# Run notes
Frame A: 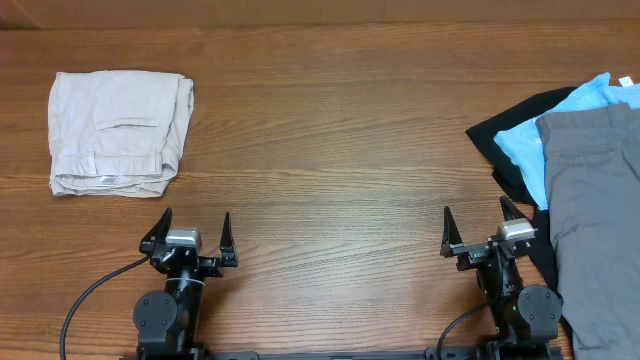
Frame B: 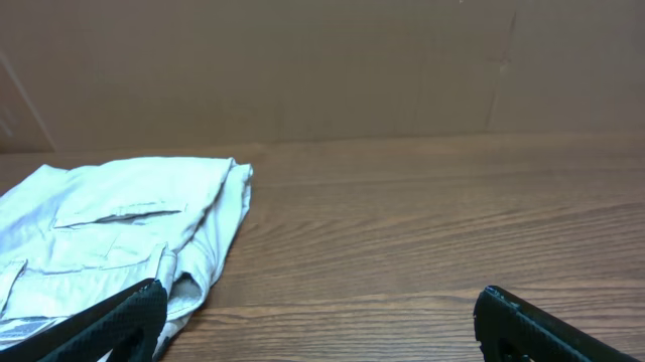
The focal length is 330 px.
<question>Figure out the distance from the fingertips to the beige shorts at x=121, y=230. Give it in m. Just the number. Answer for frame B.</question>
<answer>0.306</answer>
